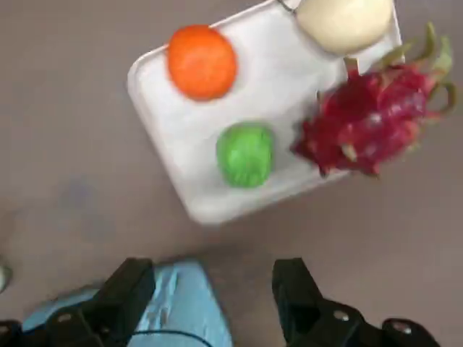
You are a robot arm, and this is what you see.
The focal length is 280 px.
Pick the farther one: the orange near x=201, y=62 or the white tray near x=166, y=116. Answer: the white tray
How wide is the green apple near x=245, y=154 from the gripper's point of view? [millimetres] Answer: 65mm
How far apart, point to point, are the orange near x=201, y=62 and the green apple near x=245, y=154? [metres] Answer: 0.097m
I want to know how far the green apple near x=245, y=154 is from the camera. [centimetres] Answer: 28.6cm
